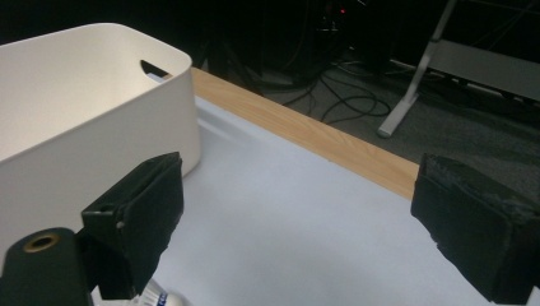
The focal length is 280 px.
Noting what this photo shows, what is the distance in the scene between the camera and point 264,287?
0.885 ft

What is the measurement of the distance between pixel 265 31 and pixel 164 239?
1500 millimetres

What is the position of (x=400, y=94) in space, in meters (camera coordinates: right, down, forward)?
(0.800, -0.351, 1.684)

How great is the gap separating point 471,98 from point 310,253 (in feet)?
6.164

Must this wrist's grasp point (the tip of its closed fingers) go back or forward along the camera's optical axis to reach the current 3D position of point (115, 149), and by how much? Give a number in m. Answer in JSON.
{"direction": "forward", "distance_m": 0.135}

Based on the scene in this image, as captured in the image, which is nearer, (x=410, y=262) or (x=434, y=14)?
(x=410, y=262)

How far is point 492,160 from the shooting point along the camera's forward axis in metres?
1.312

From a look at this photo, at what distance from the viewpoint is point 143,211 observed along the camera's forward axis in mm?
68

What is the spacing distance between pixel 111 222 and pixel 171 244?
263 mm

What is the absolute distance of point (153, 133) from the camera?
10.85 inches

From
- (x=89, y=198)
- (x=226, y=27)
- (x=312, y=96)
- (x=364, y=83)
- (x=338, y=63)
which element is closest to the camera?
(x=89, y=198)

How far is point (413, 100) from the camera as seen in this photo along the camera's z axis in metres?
1.557

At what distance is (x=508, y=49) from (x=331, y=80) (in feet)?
2.894

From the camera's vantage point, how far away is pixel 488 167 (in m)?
1.275

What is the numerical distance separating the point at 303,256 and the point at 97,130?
0.229m

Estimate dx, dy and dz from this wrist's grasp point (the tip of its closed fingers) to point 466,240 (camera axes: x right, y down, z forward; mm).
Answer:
(41, 16, -42)

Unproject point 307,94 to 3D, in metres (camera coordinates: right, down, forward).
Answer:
(0.228, -0.344, 1.658)

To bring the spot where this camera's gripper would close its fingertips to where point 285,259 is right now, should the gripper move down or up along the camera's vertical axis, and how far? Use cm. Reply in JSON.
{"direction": "down", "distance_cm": 10.6}

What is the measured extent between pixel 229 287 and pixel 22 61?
336 mm

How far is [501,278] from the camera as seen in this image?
0.062 metres

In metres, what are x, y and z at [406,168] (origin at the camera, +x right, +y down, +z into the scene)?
(0.210, 0.025, 0.422)

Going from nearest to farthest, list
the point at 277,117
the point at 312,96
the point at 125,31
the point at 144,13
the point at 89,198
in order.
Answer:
the point at 89,198 < the point at 125,31 < the point at 277,117 < the point at 144,13 < the point at 312,96

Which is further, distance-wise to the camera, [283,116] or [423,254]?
[283,116]

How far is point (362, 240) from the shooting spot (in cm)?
31.1

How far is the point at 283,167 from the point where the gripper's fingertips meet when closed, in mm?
274

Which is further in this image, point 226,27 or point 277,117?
point 226,27

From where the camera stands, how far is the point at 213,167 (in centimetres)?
38.0
